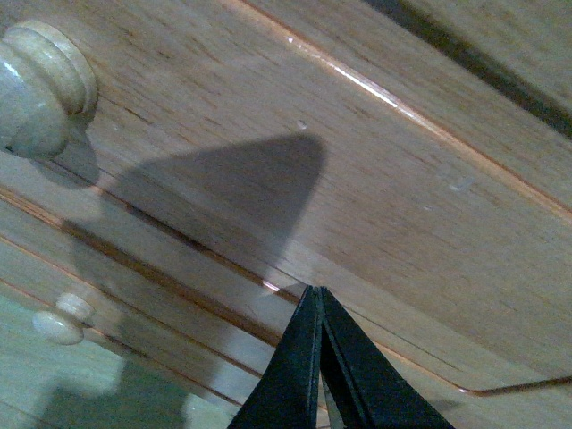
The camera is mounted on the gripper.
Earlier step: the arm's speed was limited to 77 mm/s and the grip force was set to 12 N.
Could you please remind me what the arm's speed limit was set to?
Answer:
77 mm/s
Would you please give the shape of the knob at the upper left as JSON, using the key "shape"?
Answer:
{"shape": "round"}
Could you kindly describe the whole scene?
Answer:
The photo shows a tilted close-up of light wooden furniture that looks like drawer fronts, with a larger rounded knob at the upper left and a smaller one at the lower left. A dark, tapered gripper reaches in from the bottom edge. A broad shadow falls across the wood, and a pale greenish surface is visible at the lower left.
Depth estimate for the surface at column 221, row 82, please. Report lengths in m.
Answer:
0.064
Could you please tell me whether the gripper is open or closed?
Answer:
The gripper appears to be closed, with its dark fingers together.
